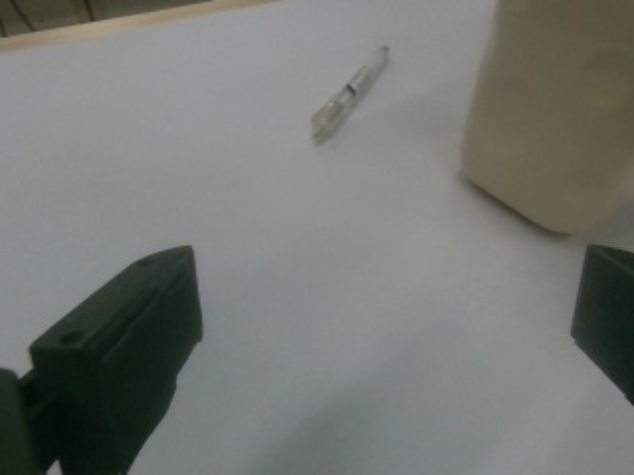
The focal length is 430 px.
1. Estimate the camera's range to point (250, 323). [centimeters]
About 17 centimetres.
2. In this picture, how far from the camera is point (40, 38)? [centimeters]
About 41 centimetres.
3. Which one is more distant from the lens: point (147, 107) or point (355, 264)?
Point (147, 107).
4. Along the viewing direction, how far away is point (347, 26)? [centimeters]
About 40 centimetres.
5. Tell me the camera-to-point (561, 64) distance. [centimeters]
About 16 centimetres.
